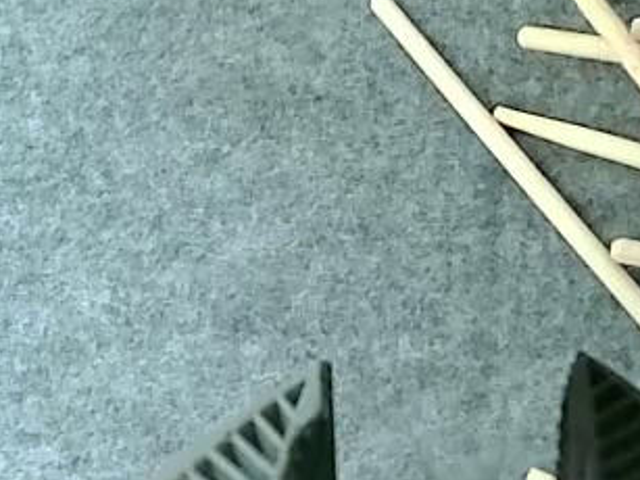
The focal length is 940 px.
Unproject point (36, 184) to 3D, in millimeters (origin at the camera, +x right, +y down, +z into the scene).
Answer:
(-81, -16, 280)

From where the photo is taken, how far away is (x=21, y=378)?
0.889 feet

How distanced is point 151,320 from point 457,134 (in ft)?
0.316

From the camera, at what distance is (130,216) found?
0.267 meters

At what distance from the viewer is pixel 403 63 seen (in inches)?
9.57

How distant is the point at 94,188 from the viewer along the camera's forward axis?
0.273 meters

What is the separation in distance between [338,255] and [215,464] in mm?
134

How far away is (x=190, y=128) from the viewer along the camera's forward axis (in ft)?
0.866

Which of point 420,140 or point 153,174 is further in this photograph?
point 153,174

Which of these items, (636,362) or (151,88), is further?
(151,88)

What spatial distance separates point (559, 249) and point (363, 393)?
0.197ft

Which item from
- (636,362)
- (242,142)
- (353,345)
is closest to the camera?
(636,362)

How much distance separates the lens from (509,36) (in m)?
0.233

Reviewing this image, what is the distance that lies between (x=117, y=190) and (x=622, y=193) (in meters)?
0.138

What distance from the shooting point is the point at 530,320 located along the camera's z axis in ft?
0.724

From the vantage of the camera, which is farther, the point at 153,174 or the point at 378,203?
the point at 153,174

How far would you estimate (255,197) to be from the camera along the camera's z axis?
253 mm

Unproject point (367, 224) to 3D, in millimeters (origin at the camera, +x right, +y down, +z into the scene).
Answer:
(12, -4, 240)

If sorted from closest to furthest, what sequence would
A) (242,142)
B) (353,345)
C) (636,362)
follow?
(636,362) → (353,345) → (242,142)

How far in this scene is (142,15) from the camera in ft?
0.904

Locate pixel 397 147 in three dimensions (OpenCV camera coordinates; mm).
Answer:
(20, -24, 240)

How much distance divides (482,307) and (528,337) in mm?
13

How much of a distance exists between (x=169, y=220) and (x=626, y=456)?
0.175 metres
